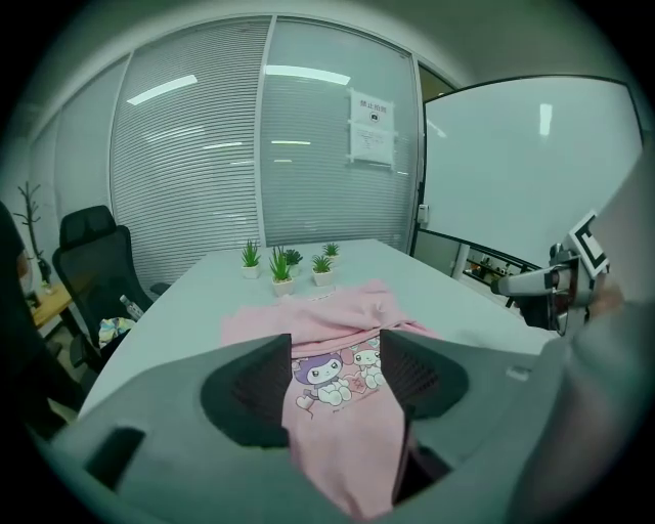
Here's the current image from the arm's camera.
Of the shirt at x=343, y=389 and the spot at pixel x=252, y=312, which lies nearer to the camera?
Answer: Should be the shirt at x=343, y=389.
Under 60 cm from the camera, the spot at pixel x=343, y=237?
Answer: No
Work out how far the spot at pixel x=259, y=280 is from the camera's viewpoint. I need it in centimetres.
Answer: About 47.7 cm.
